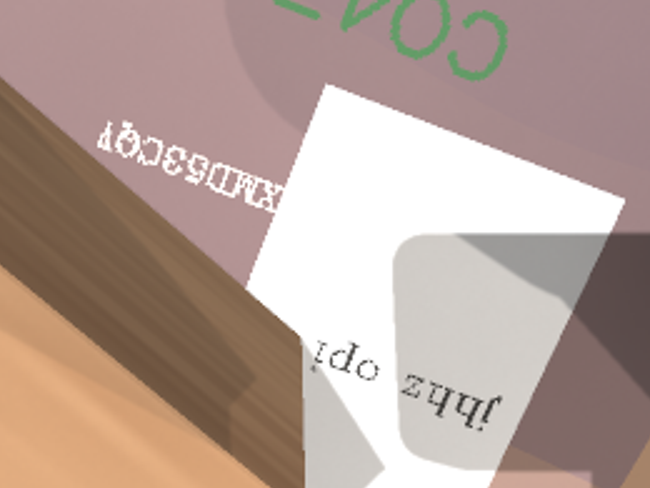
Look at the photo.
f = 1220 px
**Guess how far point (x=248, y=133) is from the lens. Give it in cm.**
Roughly 17cm.

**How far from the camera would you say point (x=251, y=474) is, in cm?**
The depth is 12cm.

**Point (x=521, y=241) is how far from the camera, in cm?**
The camera is 17cm from point (x=521, y=241).

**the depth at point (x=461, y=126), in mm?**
Around 168mm.

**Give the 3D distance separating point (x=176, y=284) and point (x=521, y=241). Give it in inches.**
My estimate is 2in.

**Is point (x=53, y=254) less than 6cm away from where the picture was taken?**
no

